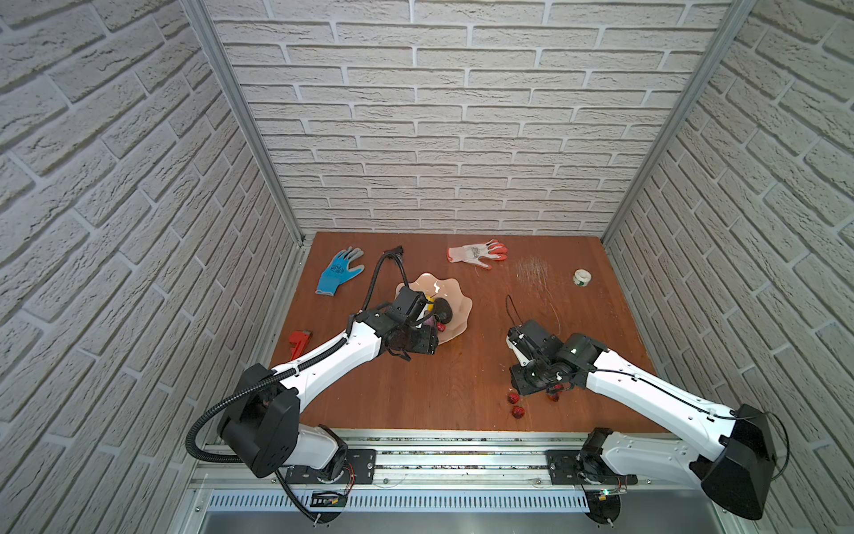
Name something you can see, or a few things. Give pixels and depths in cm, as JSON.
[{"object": "white tape roll", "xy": [582, 277], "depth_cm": 110.1}]
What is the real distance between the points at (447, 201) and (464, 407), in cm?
68.6
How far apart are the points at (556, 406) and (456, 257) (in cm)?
57.4
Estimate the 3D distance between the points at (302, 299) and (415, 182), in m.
0.544
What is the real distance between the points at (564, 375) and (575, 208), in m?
0.822
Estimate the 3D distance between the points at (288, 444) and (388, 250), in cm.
78.9
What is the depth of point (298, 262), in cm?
118.0
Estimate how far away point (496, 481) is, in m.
0.742
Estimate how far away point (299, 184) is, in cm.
109.8
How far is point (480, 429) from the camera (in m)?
0.815
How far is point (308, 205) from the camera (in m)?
1.172
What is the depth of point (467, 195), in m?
1.140
